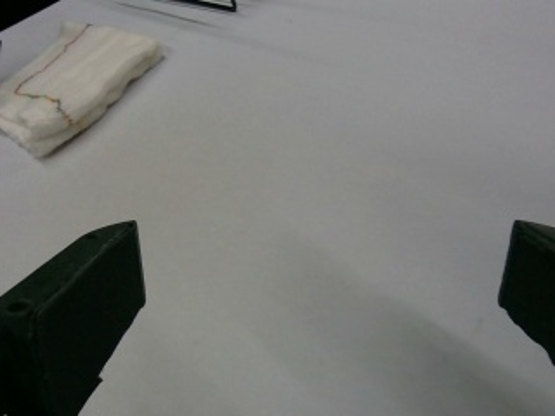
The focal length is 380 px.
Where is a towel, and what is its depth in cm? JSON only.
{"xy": [66, 82], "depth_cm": 30.5}
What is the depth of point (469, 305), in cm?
13.8
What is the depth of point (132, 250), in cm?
8.9
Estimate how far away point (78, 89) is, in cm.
29.3
